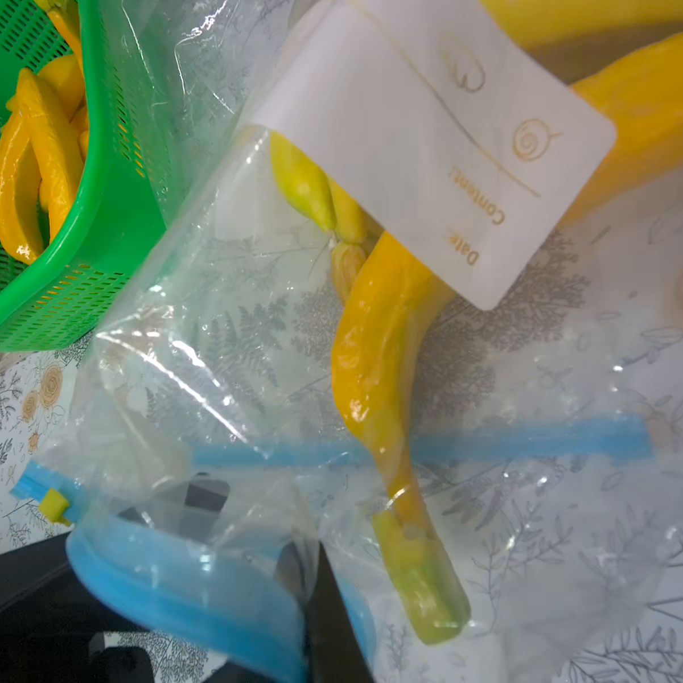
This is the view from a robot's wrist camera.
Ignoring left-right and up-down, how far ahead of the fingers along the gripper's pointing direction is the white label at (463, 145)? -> Around 41 mm
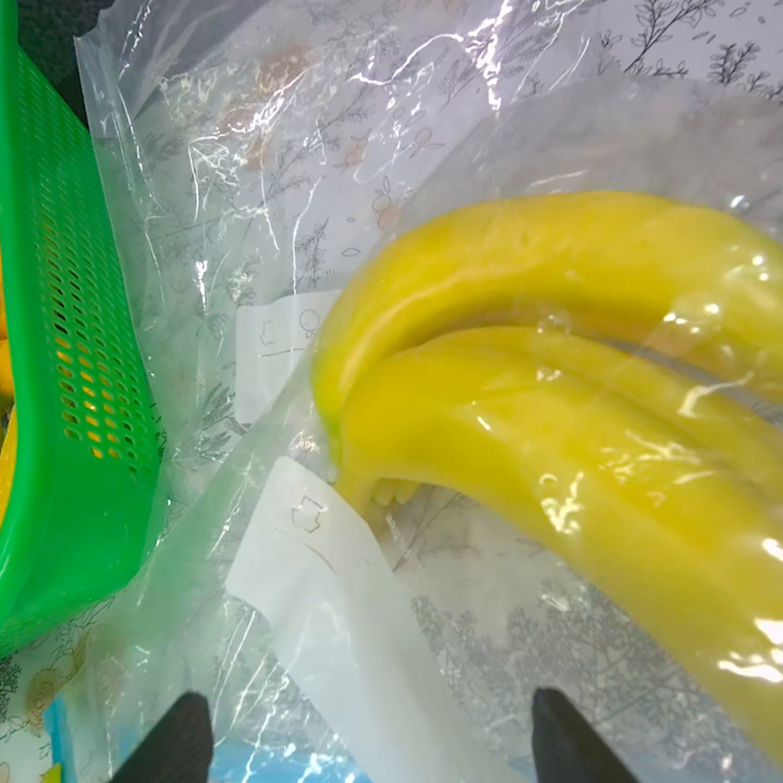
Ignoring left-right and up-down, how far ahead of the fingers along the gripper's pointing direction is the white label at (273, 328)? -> Around 197 mm
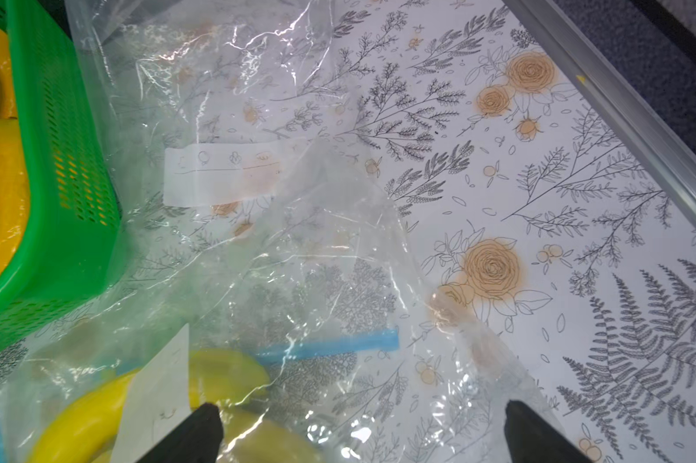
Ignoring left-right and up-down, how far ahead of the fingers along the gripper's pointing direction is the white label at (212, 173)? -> Around 229 mm
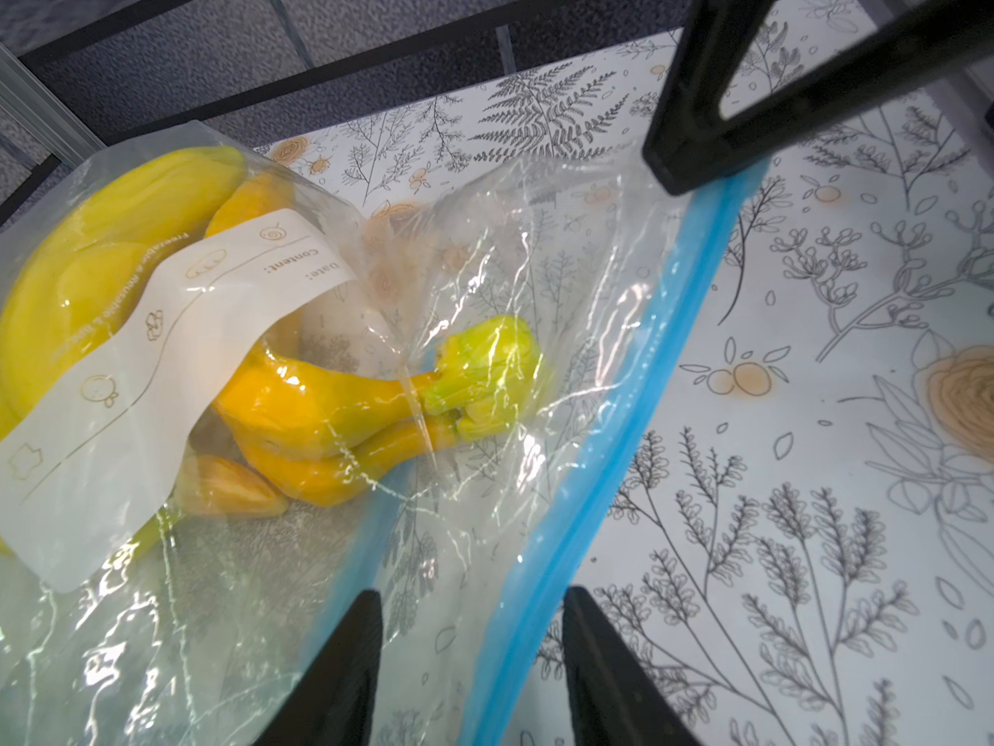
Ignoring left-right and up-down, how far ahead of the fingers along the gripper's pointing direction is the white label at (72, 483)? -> Around 40 mm
